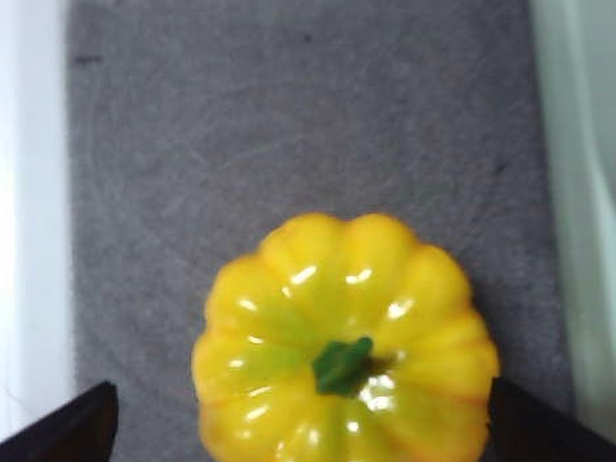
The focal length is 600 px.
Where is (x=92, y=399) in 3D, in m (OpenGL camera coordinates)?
(-0.040, -0.031, -0.110)

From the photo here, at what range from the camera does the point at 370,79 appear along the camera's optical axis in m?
0.205

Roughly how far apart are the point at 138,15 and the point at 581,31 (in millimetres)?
140

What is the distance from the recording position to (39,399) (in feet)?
0.618

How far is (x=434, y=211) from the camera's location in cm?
19.8

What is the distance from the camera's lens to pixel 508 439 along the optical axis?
0.110 metres

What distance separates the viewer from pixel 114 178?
0.656ft

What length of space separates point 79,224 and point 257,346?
87 millimetres

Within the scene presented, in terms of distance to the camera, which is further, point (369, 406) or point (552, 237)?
point (552, 237)

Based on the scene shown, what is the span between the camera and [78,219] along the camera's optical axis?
0.648ft

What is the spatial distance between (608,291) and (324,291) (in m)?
0.066

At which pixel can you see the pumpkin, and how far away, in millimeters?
[400,325], 144 millimeters

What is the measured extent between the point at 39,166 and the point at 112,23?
5.5 centimetres

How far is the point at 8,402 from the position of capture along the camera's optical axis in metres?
0.188

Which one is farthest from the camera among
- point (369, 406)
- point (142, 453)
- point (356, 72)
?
point (356, 72)

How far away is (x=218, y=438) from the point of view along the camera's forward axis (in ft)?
0.463

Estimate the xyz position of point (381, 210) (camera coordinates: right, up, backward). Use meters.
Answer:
(0.024, 0.007, -0.198)

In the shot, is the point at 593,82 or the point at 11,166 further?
the point at 11,166
